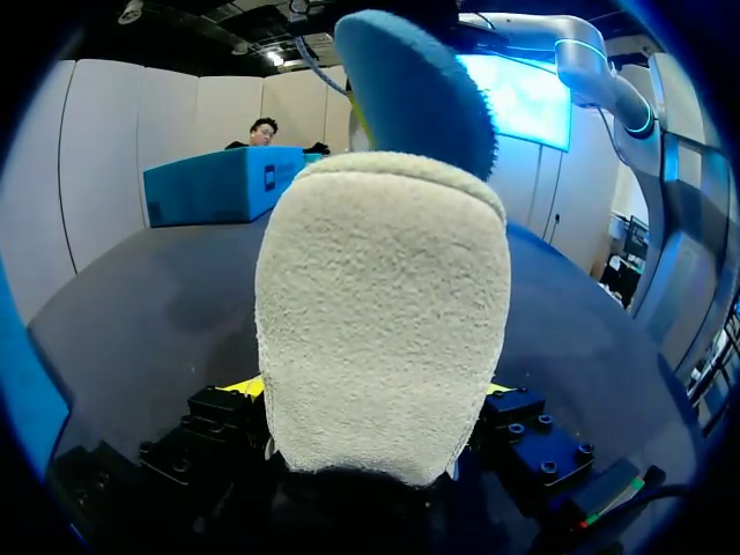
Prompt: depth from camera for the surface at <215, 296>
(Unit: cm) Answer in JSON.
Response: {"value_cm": 20.3}

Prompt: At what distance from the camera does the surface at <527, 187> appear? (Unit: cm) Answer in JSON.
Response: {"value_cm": 176.5}

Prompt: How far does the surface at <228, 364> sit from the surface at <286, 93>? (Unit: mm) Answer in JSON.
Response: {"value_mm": 2919}

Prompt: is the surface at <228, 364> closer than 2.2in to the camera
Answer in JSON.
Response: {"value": false}

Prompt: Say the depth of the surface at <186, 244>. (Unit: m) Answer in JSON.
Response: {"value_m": 0.310}

